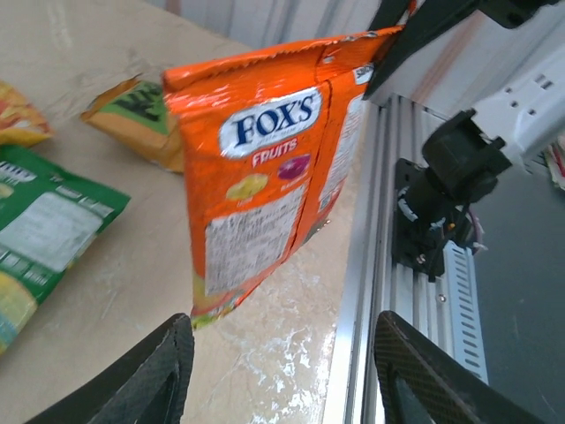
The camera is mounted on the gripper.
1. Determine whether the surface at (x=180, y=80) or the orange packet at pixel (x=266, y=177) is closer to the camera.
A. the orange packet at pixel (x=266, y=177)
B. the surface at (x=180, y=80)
B.
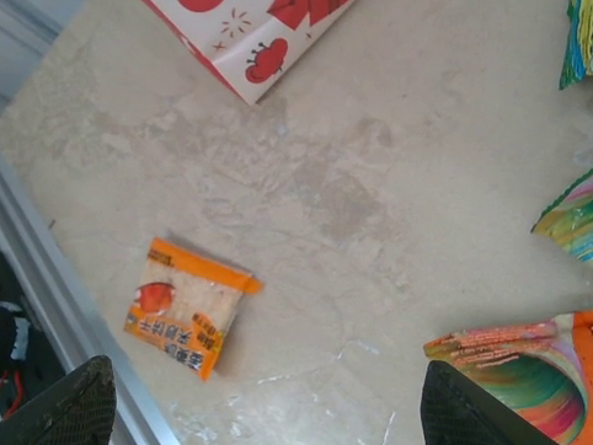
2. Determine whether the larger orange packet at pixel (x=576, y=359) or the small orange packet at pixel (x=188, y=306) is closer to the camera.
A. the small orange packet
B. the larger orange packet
B.
